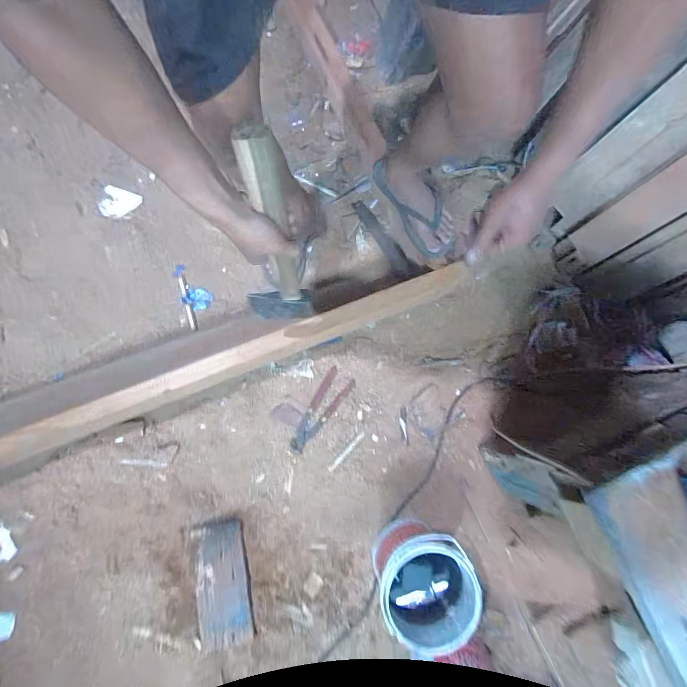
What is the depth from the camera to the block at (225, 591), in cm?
83.7
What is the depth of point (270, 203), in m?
0.54
